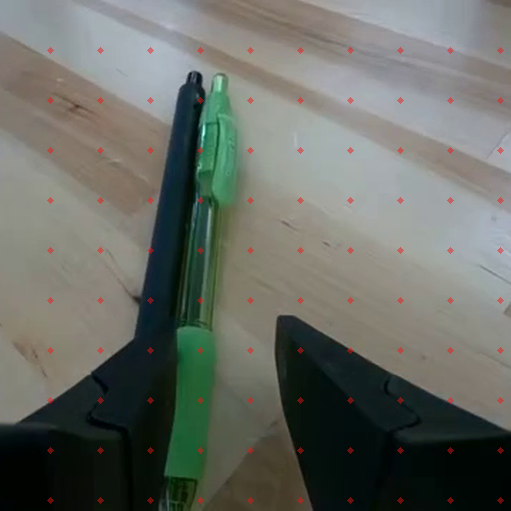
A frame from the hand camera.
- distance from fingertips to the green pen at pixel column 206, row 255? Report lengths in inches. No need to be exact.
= 1
